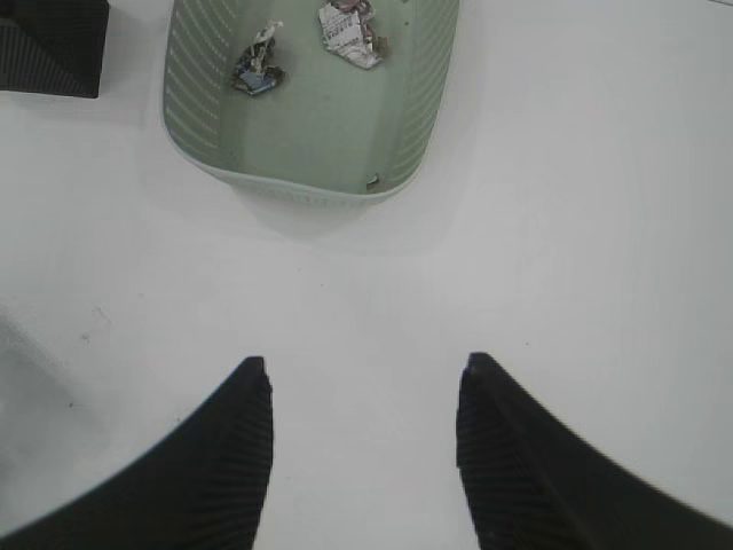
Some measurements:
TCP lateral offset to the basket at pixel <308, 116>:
Left 3cm
